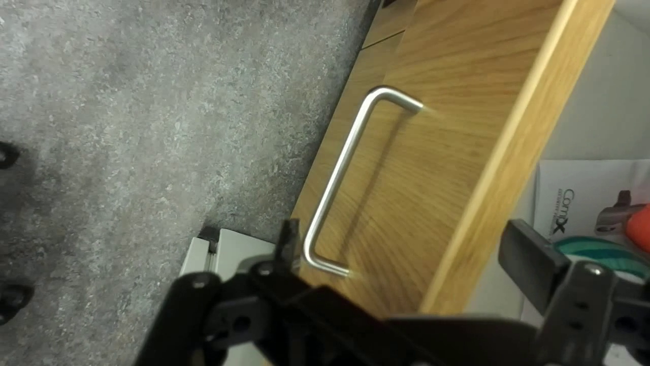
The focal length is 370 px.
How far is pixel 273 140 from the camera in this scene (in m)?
0.917

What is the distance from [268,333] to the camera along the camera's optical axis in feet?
0.383

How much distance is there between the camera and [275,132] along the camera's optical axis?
915mm

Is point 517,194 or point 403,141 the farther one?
point 403,141

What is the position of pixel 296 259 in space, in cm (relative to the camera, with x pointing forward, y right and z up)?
(13.4, -1.1, -2.7)

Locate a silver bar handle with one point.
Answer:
[335,178]

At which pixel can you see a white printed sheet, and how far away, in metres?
(556,203), 0.291 metres

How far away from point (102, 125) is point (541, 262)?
3.068ft

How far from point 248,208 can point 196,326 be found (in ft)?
2.824

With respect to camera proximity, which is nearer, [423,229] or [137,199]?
[423,229]

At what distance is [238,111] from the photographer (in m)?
0.891

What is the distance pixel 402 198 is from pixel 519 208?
0.148m

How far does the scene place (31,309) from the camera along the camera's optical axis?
89.5 centimetres

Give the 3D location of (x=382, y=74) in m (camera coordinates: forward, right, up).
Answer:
(0.616, 0.092, 0.179)

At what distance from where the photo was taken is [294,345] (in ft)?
0.320

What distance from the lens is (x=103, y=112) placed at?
83.9 centimetres

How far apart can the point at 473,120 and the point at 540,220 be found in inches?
7.01

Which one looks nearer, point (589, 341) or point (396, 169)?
point (589, 341)

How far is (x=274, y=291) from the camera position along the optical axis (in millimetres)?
105
